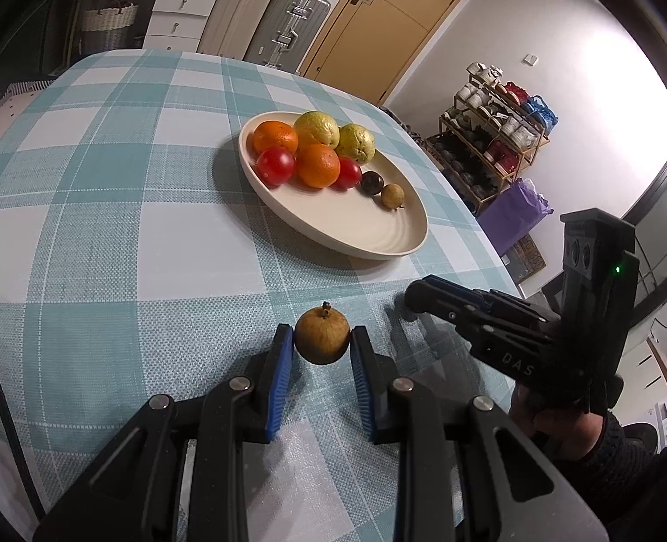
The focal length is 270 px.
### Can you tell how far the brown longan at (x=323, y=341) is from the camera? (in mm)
It's about 130 millimeters away.

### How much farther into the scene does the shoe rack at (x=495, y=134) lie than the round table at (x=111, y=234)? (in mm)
1421 millimeters farther.

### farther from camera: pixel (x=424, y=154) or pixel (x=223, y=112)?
Pixel (x=424, y=154) is the more distant one.

